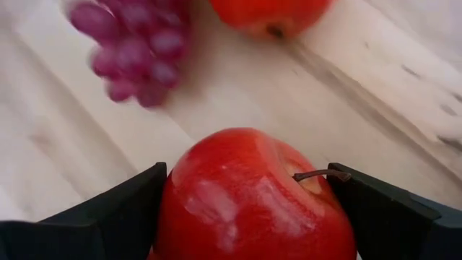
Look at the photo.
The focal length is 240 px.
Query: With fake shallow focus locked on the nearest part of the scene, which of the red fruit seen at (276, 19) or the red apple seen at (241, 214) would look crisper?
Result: the red apple
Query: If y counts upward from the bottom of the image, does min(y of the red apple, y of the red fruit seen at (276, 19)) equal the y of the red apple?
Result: yes
